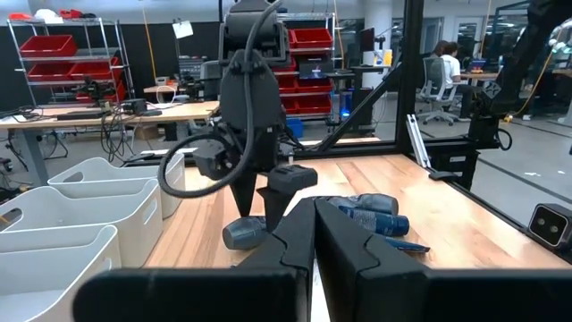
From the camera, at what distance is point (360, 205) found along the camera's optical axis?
1.420 ft

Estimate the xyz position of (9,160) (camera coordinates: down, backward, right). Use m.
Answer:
(-0.044, -3.328, -3.243)

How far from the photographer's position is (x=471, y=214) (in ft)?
1.572

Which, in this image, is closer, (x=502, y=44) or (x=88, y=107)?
(x=88, y=107)

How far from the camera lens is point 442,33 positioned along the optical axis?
4.132 m

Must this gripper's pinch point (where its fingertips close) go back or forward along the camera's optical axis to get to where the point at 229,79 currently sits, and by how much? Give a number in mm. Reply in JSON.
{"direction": "forward", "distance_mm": 185}

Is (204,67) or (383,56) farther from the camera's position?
(383,56)

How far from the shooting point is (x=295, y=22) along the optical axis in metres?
4.007

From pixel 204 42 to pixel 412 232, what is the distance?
432.7 cm

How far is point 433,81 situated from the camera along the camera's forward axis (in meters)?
3.742

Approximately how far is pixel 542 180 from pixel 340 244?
332.2cm

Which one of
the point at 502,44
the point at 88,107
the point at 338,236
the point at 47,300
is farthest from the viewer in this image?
the point at 502,44

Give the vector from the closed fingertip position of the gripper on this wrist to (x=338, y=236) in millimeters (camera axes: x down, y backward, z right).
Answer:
(0, 35, 3)

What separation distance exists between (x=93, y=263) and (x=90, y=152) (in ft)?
12.981

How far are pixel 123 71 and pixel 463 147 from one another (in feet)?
14.635

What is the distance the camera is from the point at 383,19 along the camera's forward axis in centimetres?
406.4

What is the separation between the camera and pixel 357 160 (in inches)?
29.46

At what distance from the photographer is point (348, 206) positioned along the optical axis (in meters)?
0.414

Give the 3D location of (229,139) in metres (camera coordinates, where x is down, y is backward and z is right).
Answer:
(-0.028, -0.329, -0.067)

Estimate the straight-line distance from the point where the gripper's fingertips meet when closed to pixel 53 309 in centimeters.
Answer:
23.3

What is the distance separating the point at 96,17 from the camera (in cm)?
382.3

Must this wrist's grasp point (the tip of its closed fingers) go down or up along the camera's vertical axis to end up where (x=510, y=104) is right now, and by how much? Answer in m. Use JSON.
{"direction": "up", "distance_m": 0.165}

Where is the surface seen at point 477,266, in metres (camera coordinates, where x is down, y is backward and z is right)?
(0.128, -0.361, 0.239)

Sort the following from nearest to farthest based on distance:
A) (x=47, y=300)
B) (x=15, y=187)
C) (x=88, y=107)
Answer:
(x=47, y=300) → (x=88, y=107) → (x=15, y=187)

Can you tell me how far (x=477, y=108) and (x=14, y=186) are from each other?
4018mm

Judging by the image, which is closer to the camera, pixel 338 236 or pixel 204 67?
pixel 338 236

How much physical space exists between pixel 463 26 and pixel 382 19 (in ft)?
3.942
